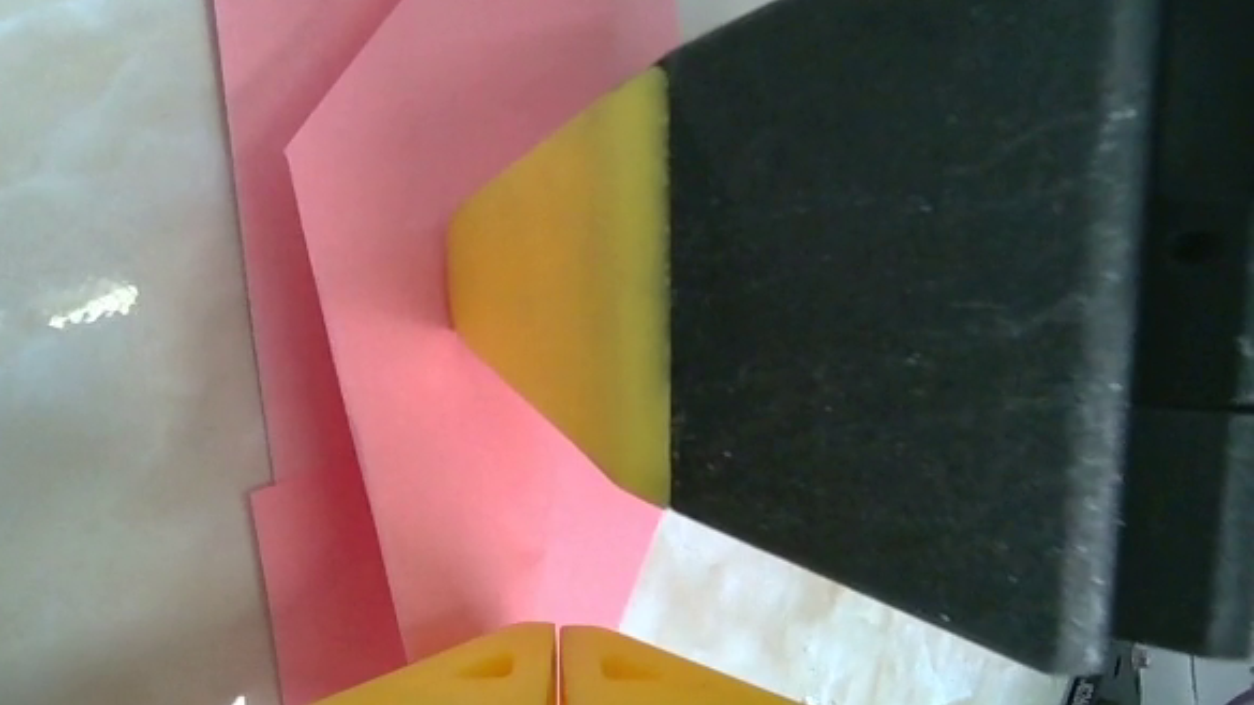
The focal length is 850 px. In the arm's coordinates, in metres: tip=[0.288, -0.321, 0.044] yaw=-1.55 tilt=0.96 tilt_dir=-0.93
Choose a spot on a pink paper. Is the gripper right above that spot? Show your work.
Pink paper: at (541, 5)
Spot straight below the gripper: (400, 618)
Gap right in the picture: about 0.025 m
Gap up in the picture: about 0.092 m
Picture right, in the arm's axes = (cos(yaw), sin(yaw)) = (cos(-1.55), sin(-1.55)) = (0.021, -1.000)
Picture up, in the arm's axes = (-sin(yaw), cos(yaw)) = (1.000, 0.021)
Move = gap right * picture right + gap up * picture up = 0.025 * (0.021, -1.000) + 0.092 * (1.000, 0.021) = (0.093, -0.023) m
Goal = tip + move = (0.288, -0.321) + (0.093, -0.023) = (0.381, -0.344) m
Distance to move = sqrt(0.093^2 + (-0.023)^2) = 0.096 m
Lined up (within 0.02 m)? 0.096 >= 0.02, so no
